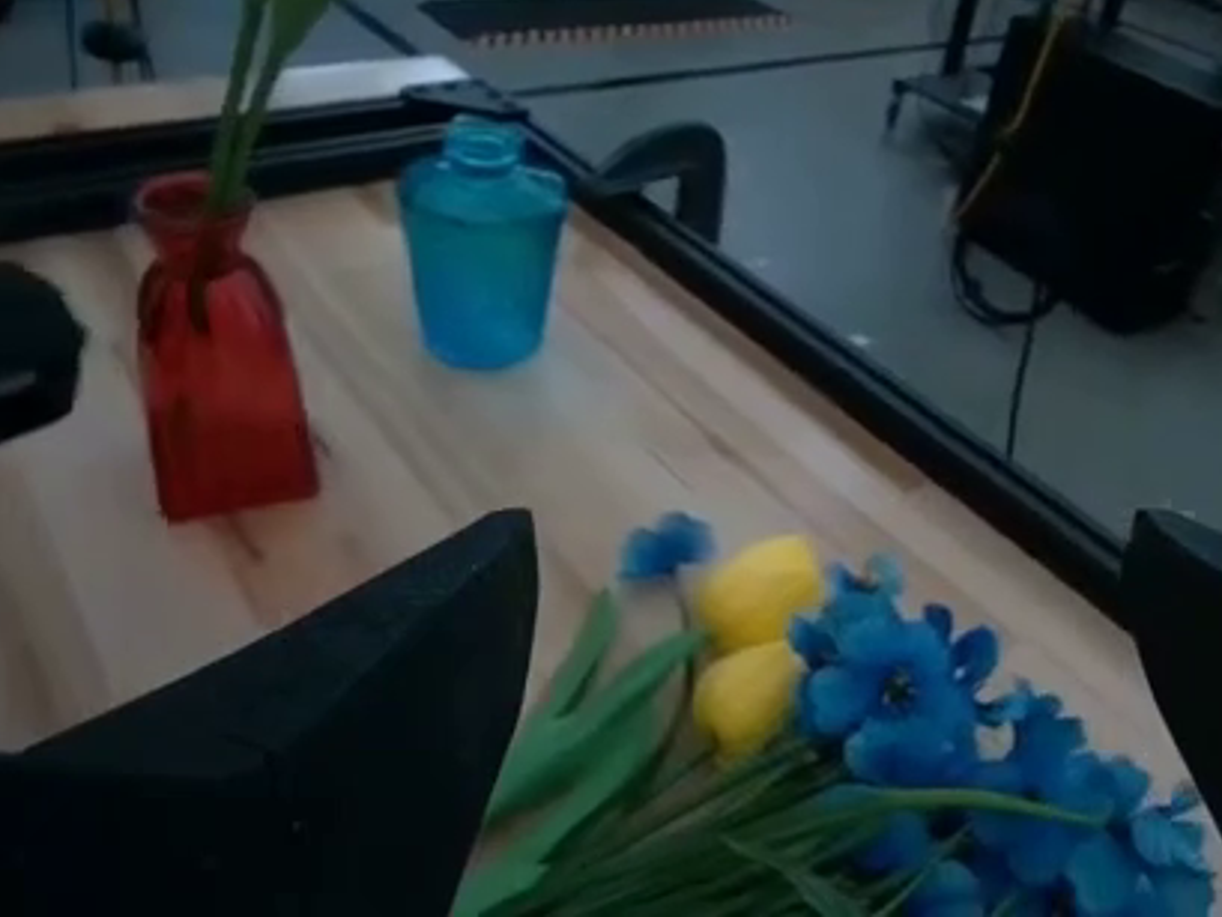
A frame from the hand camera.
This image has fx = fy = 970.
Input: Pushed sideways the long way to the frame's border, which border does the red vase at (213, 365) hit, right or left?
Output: right
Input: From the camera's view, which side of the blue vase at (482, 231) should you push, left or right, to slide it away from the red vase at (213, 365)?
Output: left
